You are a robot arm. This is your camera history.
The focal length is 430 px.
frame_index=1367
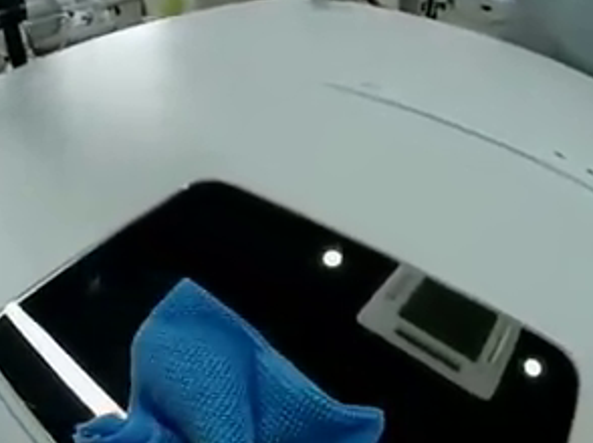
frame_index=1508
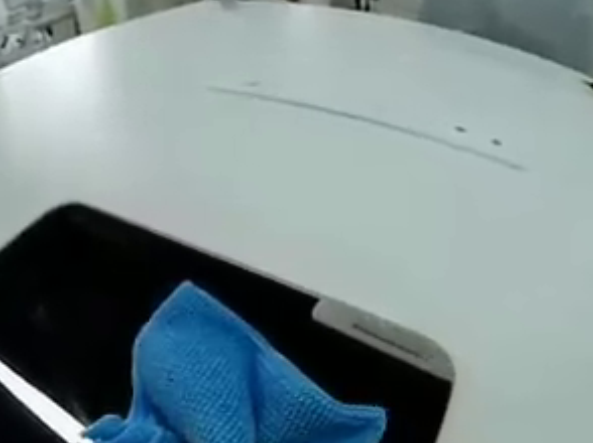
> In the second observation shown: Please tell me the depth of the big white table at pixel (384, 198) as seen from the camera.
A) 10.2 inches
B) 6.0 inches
A
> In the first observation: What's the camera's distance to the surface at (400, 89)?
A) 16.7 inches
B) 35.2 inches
A
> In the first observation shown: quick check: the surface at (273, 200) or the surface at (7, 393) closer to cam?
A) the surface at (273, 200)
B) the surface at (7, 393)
B
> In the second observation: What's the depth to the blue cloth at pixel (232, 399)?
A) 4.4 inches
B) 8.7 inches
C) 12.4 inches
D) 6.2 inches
A
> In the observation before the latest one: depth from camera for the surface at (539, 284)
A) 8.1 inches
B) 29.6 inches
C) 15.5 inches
A
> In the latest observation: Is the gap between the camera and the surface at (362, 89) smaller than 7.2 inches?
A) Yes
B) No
B
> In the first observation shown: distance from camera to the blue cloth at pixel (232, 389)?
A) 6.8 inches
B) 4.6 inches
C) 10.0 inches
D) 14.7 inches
B
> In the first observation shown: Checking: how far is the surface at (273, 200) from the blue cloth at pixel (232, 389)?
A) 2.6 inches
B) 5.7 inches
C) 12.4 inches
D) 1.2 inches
B
